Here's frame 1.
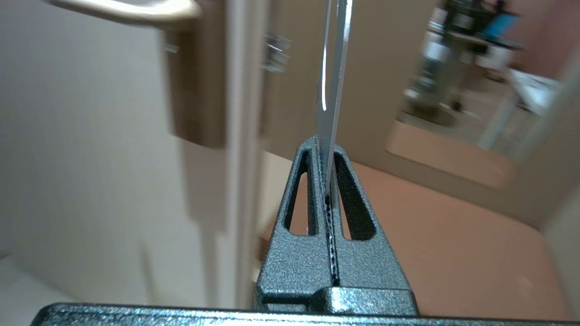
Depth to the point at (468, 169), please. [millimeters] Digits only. 863
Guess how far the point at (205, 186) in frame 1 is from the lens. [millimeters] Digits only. 430
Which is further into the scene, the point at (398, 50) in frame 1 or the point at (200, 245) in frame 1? point at (398, 50) in frame 1
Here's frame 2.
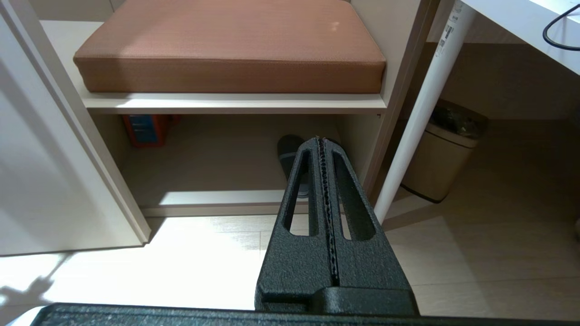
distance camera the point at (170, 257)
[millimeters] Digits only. 841
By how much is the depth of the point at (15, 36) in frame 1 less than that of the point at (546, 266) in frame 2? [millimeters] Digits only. 449
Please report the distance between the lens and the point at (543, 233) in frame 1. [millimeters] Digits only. 786
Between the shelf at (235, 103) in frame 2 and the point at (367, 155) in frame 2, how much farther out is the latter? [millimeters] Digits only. 154
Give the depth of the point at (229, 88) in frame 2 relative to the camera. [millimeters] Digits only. 681
